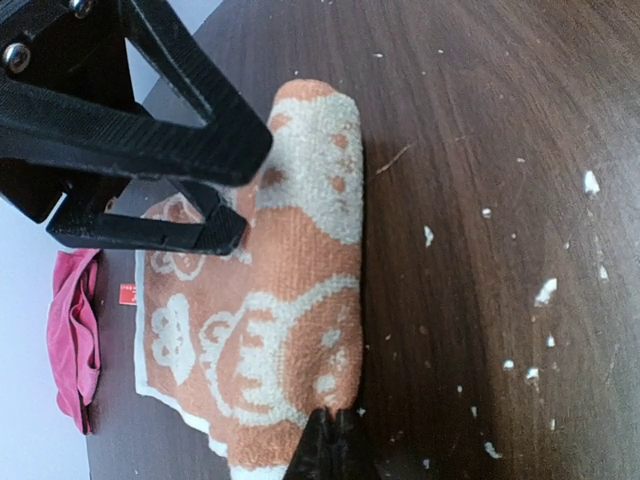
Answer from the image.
<question>quick one: does the cloth seen at (250, 334) have to move left or right to line up with the gripper?</question>
<answer>right</answer>
<question>To reach the small red tag seen at (127, 290), does the cloth seen at (250, 334) need to go left or right, judging by the image?</question>
<answer>left</answer>
<question>Toward the cloth seen at (250, 334): does the small red tag seen at (127, 290) go closer to the camera or farther from the camera?</question>
<answer>closer</answer>
